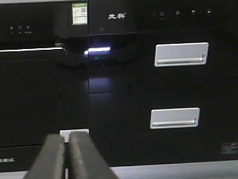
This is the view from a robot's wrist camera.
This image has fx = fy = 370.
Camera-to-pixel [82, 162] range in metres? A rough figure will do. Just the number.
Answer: 0.1
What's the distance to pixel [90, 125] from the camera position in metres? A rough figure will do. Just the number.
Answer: 1.3
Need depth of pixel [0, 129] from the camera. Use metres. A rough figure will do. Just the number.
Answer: 1.2
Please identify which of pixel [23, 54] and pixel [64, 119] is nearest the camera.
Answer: pixel [23, 54]
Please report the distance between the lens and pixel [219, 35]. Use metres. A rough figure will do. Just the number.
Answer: 1.2
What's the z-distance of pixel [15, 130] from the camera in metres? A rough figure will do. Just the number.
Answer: 1.3
